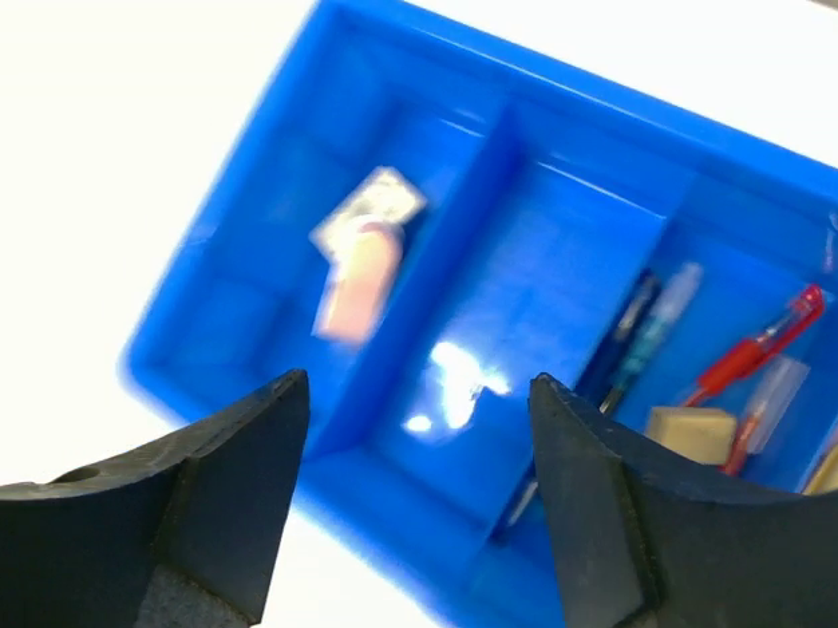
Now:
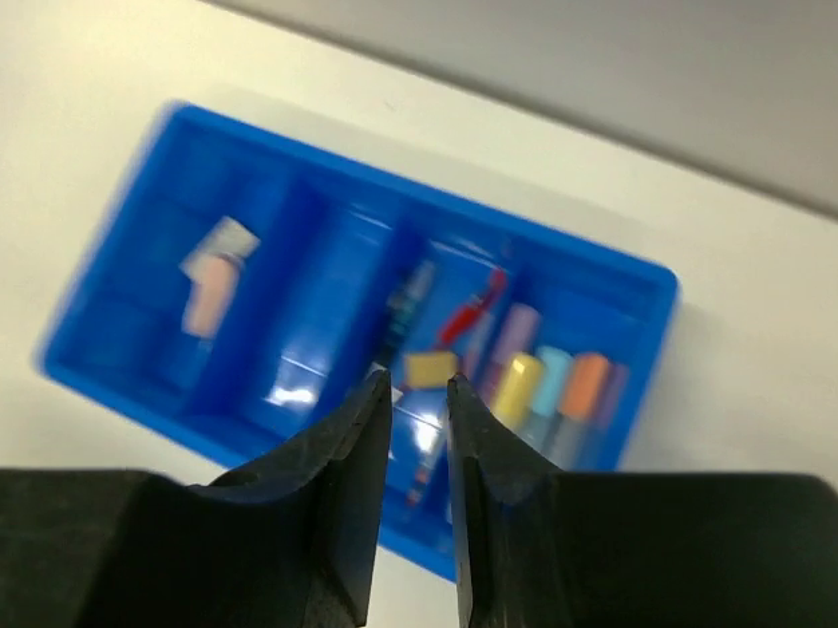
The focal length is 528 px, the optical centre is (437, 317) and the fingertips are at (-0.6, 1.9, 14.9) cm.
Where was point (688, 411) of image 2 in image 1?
out of view
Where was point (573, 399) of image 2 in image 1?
out of view
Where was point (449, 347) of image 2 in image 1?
[717, 403]
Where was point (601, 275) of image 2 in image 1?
out of view
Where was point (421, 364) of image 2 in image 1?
[678, 428]
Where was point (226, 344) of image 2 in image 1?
[377, 360]
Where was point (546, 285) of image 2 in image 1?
out of view
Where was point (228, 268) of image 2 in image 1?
[383, 246]
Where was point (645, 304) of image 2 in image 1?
out of view
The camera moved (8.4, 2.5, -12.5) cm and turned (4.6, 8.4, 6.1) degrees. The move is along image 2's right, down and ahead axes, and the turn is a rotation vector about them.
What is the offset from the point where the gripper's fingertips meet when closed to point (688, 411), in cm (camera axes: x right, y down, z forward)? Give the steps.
Same point in image 1: out of view, so can't triangulate
Depth ≈ 34.9 cm
Right of the camera ≈ 16.8 cm
Down from the camera ≈ 6.3 cm
From the fingertips = (right, down, depth) - fingertips = (16.8, 6.3, 34.9) - (-0.6, 1.9, 14.9) = (17.4, 4.4, 20.0) cm
Between the fingers? no
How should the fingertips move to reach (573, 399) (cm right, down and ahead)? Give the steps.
Same point in image 1: out of view, so can't triangulate
Depth ≈ 33.7 cm
Right of the camera = (x - centre x) · depth / focal length = (573 - 437) · 33.7 / 528 = 8.7 cm
Down from the camera = (y - centre y) · depth / focal length = (399 - 317) · 33.7 / 528 = 5.2 cm
From the fingertips = (right, down, depth) - fingertips = (8.7, 5.2, 33.7) - (-0.6, 1.9, 14.9) = (9.3, 3.3, 18.8) cm
Between the fingers? no
